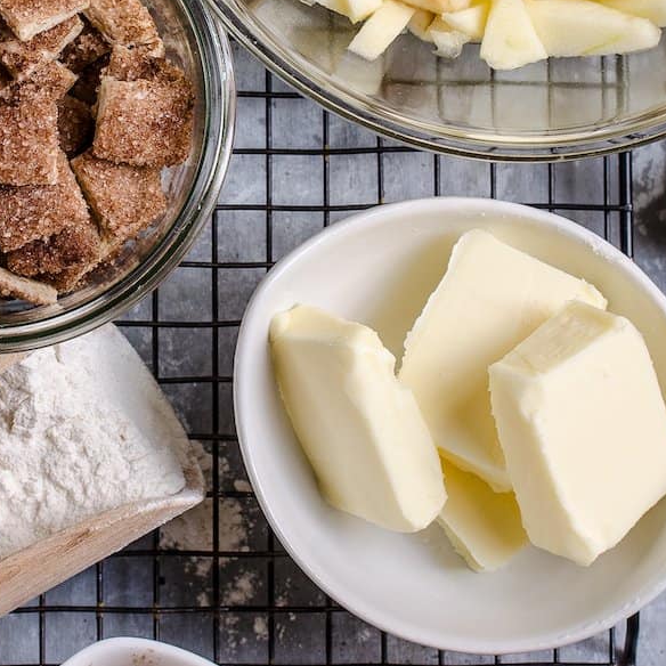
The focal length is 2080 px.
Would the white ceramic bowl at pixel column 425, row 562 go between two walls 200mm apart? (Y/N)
Y.

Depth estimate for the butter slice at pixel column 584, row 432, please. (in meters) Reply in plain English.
Measured from the camera, the butter slice at pixel column 584, row 432 is 0.472m away.

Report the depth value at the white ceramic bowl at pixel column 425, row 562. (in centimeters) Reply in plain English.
In this image, the depth of the white ceramic bowl at pixel column 425, row 562 is roughly 50.6cm.

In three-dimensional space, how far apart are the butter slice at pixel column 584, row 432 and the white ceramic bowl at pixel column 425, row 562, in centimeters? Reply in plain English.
The butter slice at pixel column 584, row 432 and the white ceramic bowl at pixel column 425, row 562 sit about 5.9cm from each other.

